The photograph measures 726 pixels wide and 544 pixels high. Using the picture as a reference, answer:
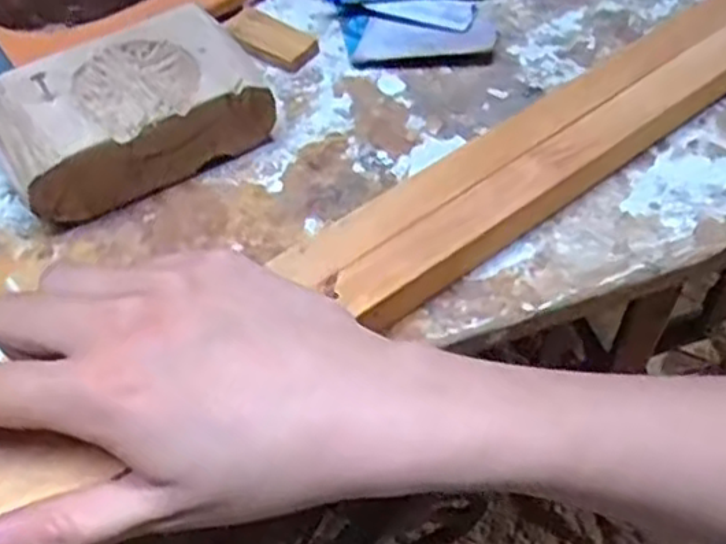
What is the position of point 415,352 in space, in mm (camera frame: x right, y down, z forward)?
(17, 25, 260)

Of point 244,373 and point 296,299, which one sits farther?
point 296,299

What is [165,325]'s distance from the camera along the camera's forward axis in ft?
0.789

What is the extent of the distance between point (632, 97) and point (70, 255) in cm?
23.6

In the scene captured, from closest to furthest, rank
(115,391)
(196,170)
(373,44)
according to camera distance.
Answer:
(115,391), (196,170), (373,44)

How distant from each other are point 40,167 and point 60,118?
0.93 inches

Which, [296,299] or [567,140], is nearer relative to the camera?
[296,299]

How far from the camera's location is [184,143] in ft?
1.114

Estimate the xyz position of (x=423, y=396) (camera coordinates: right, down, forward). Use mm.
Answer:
(18, 37, 247)

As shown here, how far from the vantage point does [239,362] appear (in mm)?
240

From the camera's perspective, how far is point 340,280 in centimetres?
29.2

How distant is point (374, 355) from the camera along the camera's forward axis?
0.255m

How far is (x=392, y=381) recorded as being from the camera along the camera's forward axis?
0.812 ft

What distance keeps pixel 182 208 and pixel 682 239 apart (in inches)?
7.96

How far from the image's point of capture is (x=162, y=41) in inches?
13.75

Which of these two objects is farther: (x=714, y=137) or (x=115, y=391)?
(x=714, y=137)

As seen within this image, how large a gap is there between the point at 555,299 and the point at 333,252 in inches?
3.39

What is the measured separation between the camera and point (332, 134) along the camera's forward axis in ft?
1.202

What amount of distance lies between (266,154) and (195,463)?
0.166m

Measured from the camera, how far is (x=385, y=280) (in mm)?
293

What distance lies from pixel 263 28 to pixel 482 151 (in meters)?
0.136

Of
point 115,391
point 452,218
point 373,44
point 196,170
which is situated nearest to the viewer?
point 115,391

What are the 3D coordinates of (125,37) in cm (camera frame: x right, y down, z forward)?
(-9.8, -9.7, 35.3)
